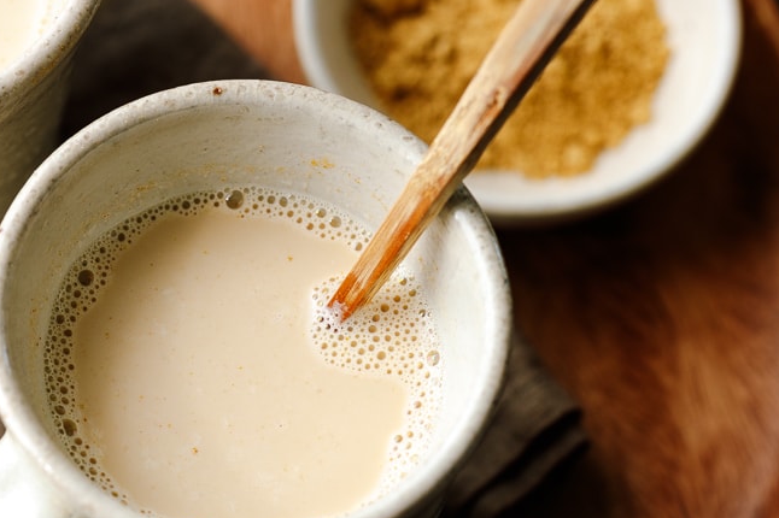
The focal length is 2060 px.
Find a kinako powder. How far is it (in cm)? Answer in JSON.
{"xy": [469, 15], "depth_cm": 46.9}
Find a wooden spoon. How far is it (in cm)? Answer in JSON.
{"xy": [486, 104], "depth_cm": 32.6}
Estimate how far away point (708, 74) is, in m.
0.460
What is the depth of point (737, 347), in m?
0.452
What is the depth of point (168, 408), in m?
0.366
